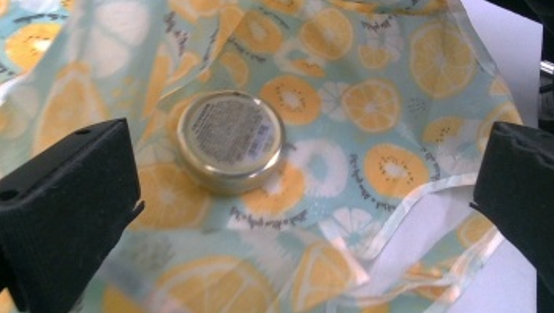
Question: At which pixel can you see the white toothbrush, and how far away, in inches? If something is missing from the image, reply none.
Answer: none

Question: Give me the direct distance from the surface at (195, 174) to the surface at (540, 193). In inches, please. A rough figure will do. Just the number.
Answer: 7

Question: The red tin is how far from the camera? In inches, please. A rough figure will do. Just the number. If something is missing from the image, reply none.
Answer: none

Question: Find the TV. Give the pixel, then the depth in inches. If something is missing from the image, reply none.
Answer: none

